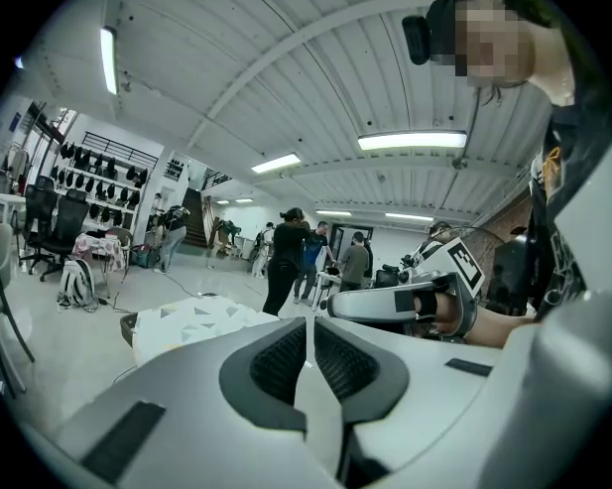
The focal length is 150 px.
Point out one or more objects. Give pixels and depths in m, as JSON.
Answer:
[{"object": "cloth", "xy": [197, 319], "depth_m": 0.580}]

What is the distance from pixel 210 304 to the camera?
771 mm

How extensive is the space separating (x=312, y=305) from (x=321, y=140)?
116.92 inches

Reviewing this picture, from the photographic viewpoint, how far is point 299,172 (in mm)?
3159

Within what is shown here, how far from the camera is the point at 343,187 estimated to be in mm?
3660

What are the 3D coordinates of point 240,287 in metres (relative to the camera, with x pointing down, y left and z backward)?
(0.942, 1.441, -3.087)

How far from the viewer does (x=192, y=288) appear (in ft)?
7.328

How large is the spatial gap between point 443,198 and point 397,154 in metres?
1.736

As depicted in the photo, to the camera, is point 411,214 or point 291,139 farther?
point 411,214

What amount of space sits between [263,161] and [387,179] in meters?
2.797

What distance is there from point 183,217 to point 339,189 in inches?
146.06

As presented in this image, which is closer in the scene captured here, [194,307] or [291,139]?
[194,307]

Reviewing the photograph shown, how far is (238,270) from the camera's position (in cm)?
447.6

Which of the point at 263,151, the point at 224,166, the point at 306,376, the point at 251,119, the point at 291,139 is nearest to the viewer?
the point at 306,376

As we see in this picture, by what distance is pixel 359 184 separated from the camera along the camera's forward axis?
3283 millimetres

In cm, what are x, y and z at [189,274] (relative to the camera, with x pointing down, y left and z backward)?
(65.8, 254.8, -279.1)

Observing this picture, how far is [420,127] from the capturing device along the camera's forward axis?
129.5 cm

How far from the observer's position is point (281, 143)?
244.7cm
